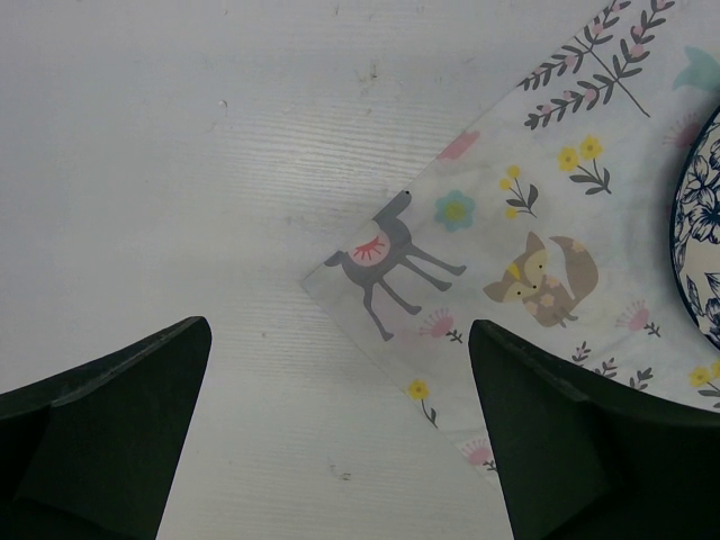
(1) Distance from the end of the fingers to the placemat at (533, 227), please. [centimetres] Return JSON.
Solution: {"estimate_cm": 18.3}
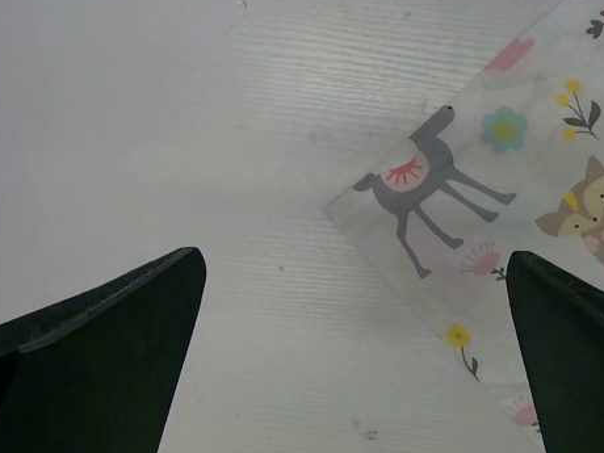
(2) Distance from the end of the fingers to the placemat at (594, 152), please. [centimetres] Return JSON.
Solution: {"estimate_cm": 19.0}
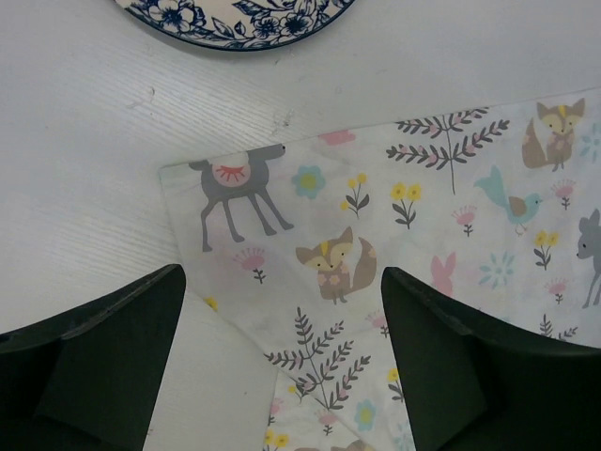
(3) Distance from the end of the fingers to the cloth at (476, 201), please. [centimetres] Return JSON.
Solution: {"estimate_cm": 24.1}
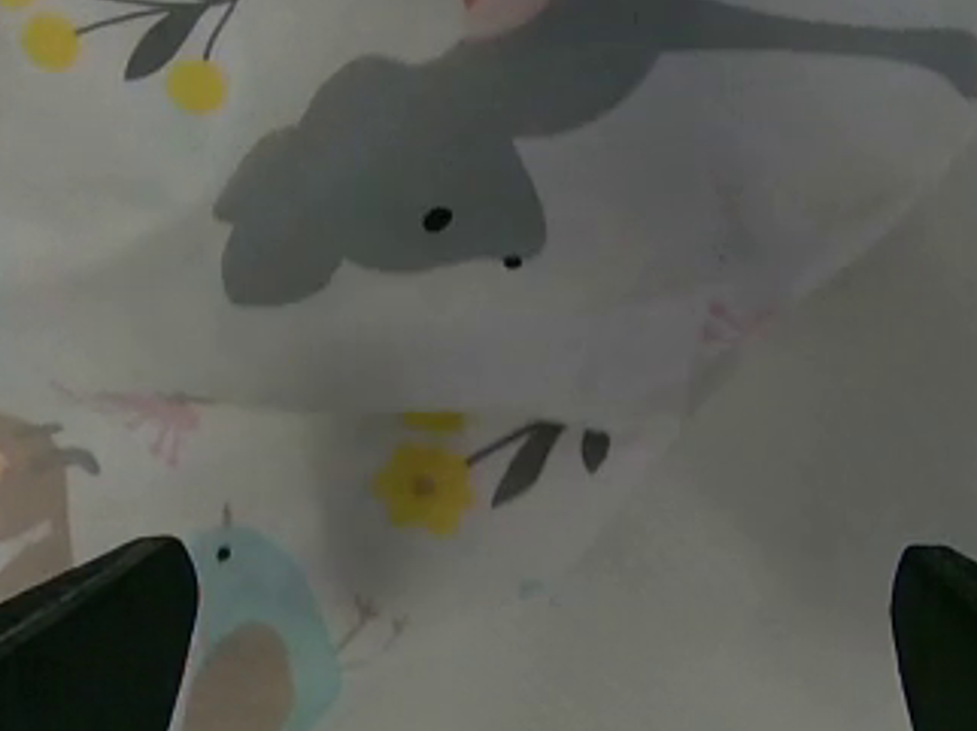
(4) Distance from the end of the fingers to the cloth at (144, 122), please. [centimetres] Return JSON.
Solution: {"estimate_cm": 8.2}
